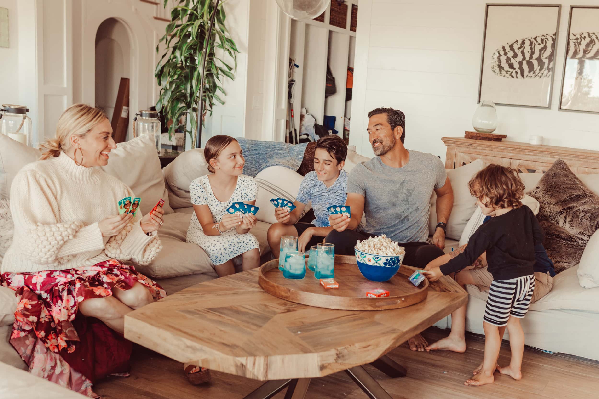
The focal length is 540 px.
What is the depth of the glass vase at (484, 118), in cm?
447.3
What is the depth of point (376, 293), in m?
1.74
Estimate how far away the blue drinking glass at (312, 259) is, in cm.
200.2
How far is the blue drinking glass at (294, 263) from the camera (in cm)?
189.9
